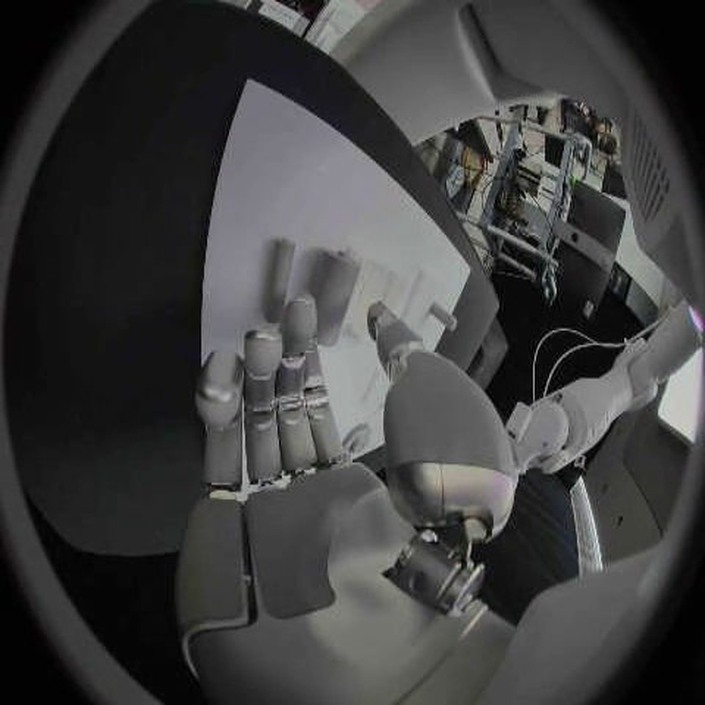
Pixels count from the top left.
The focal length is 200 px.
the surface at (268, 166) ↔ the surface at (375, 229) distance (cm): 11
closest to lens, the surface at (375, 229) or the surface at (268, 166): surface at (268, 166)
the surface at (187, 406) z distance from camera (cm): 14
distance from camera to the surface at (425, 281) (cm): 25
